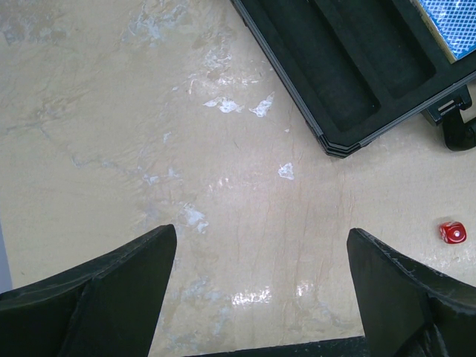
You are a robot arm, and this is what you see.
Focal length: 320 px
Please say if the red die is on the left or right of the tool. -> Right
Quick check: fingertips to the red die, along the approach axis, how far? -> ~9 cm
